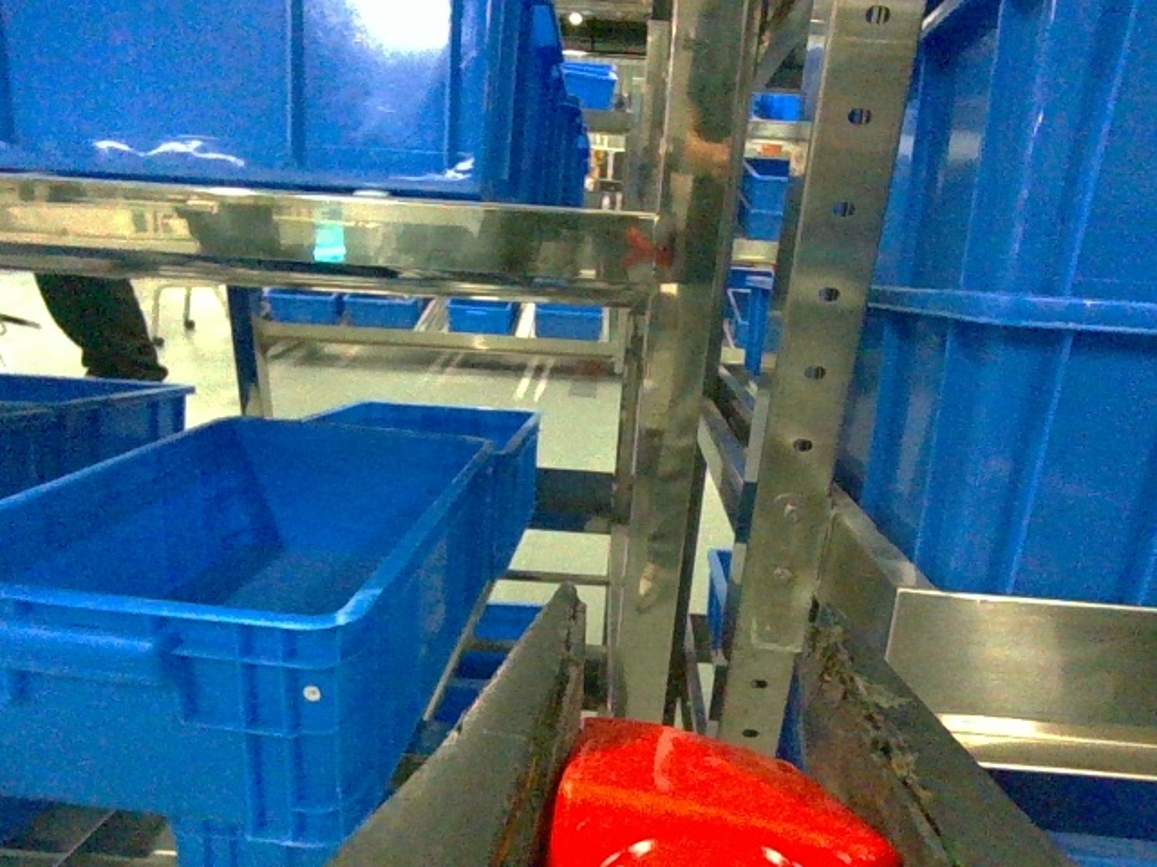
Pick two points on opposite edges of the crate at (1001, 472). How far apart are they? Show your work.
True size ≈ 15.6 cm
Opposite edges: (994, 592), (1012, 296)
Apparent size = √((1012 − 994)² + (592 − 296)²) = 297 px
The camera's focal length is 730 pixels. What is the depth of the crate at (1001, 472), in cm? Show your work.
Distance = focal length × true size / apparent size = 730 × 15.6 / 297 = 38.3 cm
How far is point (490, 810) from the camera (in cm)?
6.1
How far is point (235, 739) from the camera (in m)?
0.420
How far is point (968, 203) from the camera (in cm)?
39.0
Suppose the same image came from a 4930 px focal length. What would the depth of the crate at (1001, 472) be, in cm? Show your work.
Distance = focal length × true size / apparent size = 4930 × 15.6 / 297 = 258.9 cm
